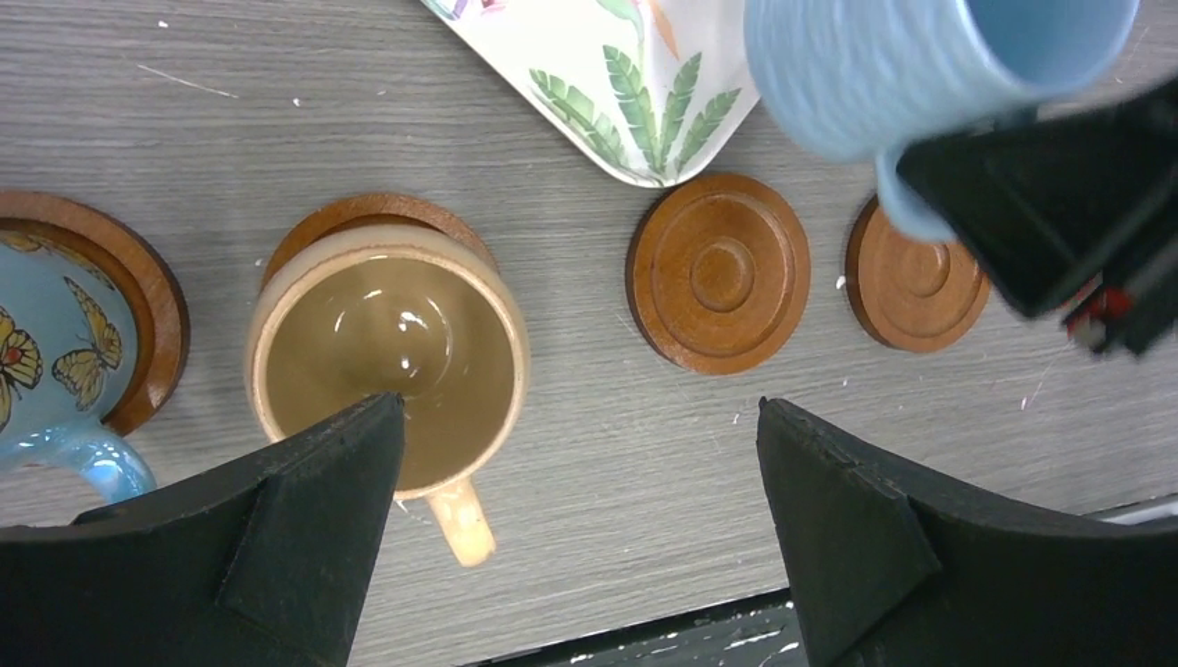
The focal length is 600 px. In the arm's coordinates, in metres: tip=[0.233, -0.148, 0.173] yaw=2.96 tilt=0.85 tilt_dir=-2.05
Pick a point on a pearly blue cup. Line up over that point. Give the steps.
Pearly blue cup: at (67, 323)
Spot straight below the gripper: (522, 376)
Offset right in the picture: about -0.144 m
Offset up in the picture: about 0.019 m
Picture right, in the arm's axes = (cos(yaw), sin(yaw)) = (cos(2.96), sin(2.96)) = (-0.984, 0.181)
Picture up, in the arm's axes = (-sin(yaw), cos(yaw)) = (-0.181, -0.984)
Move = offset right * picture right + offset up * picture up = -0.144 * (-0.984, 0.181) + 0.019 * (-0.181, -0.984) = (0.138, -0.045) m
Goal = tip + move = (0.233, -0.148) + (0.138, -0.045) = (0.371, -0.193) m
Distance to move = sqrt(0.138^2 + (-0.045)^2) = 0.145 m
Lined up already (within 0.02 m)? 0.145 >= 0.02, so no
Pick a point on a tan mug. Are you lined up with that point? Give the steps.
Tan mug: at (386, 316)
Spot straight below the gripper: (522, 376)
Offset right in the picture: about -0.045 m
Offset up in the picture: about 0.019 m
Picture right, in the arm's axes = (cos(yaw), sin(yaw)) = (cos(2.96), sin(2.96)) = (-0.984, 0.181)
Picture up, in the arm's axes = (-sin(yaw), cos(yaw)) = (-0.181, -0.984)
Move = offset right * picture right + offset up * picture up = -0.045 * (-0.984, 0.181) + 0.019 * (-0.181, -0.984) = (0.041, -0.027) m
Goal = tip + move = (0.233, -0.148) + (0.041, -0.027) = (0.274, -0.175) m
Distance to move = sqrt(0.041^2 + (-0.027)^2) = 0.049 m
Lined up (within 0.02 m)? 0.049 >= 0.02, so no
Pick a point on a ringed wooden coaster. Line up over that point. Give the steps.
Ringed wooden coaster: at (717, 263)
Spot straight below the gripper: (522, 376)
Offset right in the picture: about 0.127 m
Offset up in the picture: about 0.047 m
Picture right, in the arm's axes = (cos(yaw), sin(yaw)) = (cos(2.96), sin(2.96)) = (-0.984, 0.181)
Picture up, in the arm's axes = (-sin(yaw), cos(yaw)) = (-0.181, -0.984)
Move = offset right * picture right + offset up * picture up = 0.127 * (-0.984, 0.181) + 0.047 * (-0.181, -0.984) = (-0.133, -0.023) m
Goal = tip + move = (0.233, -0.148) + (-0.133, -0.023) = (0.100, -0.171) m
Distance to move = sqrt((-0.133)^2 + (-0.023)^2) = 0.135 m
Lined up already (within 0.02 m)? 0.135 >= 0.02, so no
